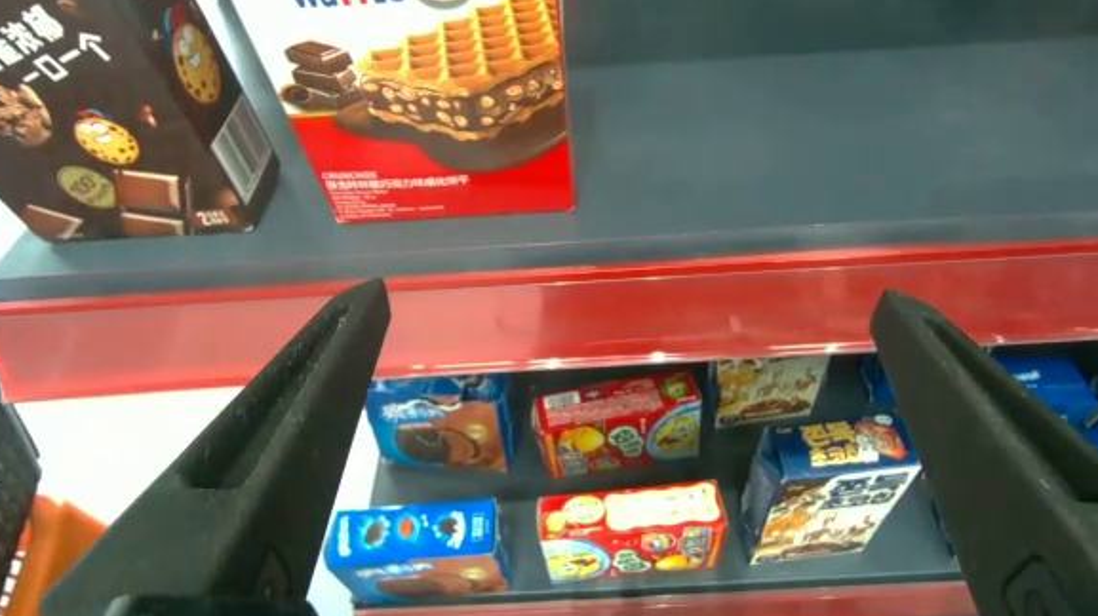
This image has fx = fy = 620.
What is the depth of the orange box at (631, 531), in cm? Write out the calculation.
Actual span ≈ 14.5 cm
Endpoints: (542, 541), (727, 522)
Span in pixels = sqrt((727 - 542)^2 + (541 - 522)^2) = 186 px
Depth = focal length * actual span / span in pixels = 620 * 14.5 / 186 = 48.3 cm
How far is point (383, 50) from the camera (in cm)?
18.6
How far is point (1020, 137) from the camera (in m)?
0.268
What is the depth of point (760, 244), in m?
0.229
